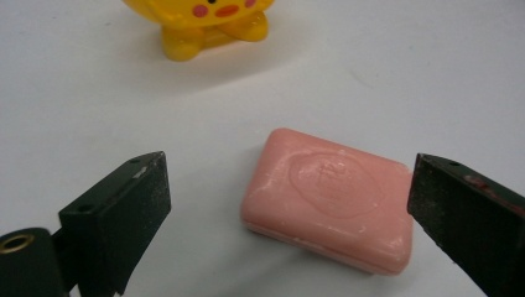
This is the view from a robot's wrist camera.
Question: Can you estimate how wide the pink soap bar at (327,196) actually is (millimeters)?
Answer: The real width of the pink soap bar at (327,196) is roughly 75 millimeters.

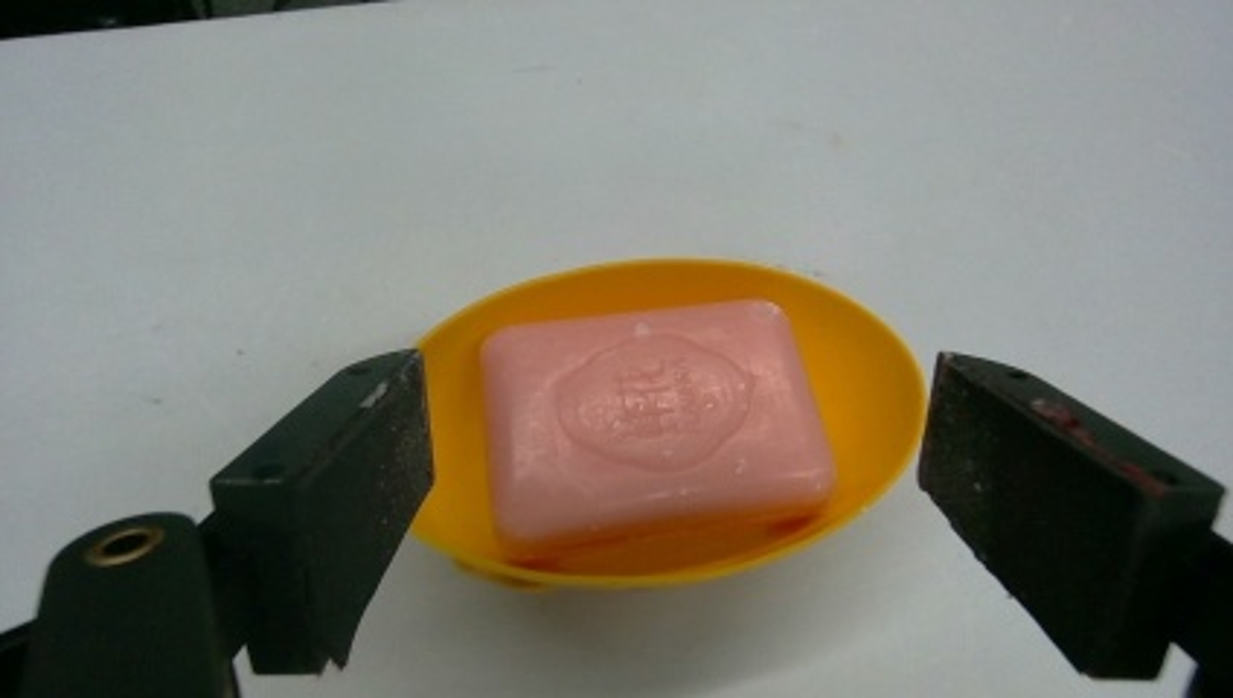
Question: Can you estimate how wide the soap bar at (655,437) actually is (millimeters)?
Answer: The real width of the soap bar at (655,437) is roughly 51 millimeters.

